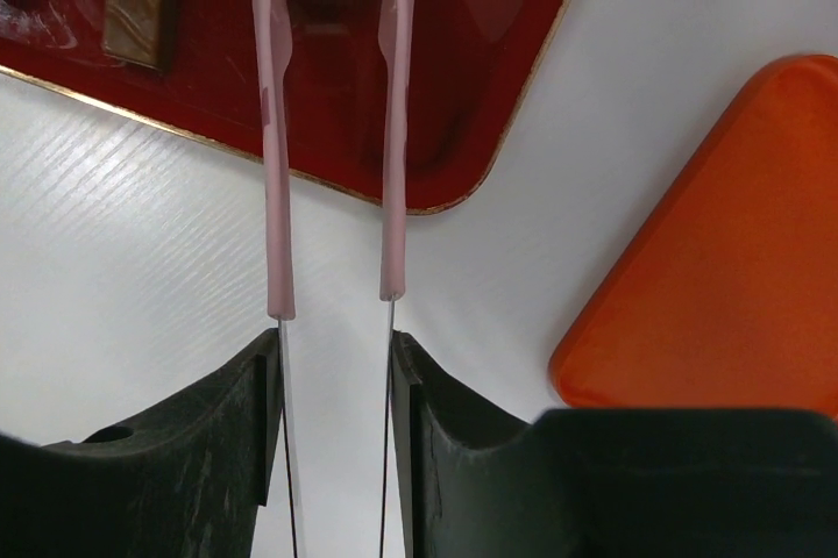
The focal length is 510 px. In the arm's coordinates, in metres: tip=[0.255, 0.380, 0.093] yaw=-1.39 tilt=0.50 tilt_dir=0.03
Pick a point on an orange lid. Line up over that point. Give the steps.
Orange lid: at (705, 330)
Spot straight below the gripper: (330, 249)
Gap right in the picture ≈ 0.196 m
Gap up in the picture ≈ -0.050 m
Picture right, in the arm's axes = (cos(yaw), sin(yaw)) = (cos(-1.39), sin(-1.39)) = (0.180, -0.984)
Picture up, in the arm's axes = (-sin(yaw), cos(yaw)) = (0.984, 0.180)
Move = gap right · picture right + gap up · picture up = 0.196 · (0.180, -0.984) + (-0.050) · (0.984, 0.180) = (-0.014, -0.202) m
Target = tip + move = (0.255, 0.380) + (-0.014, -0.202) = (0.241, 0.178) m
Distance to move = √((-0.014)² + (-0.202)²) = 0.202 m
Already lined up (within 0.02 m)? 0.202 ≥ 0.02, so no
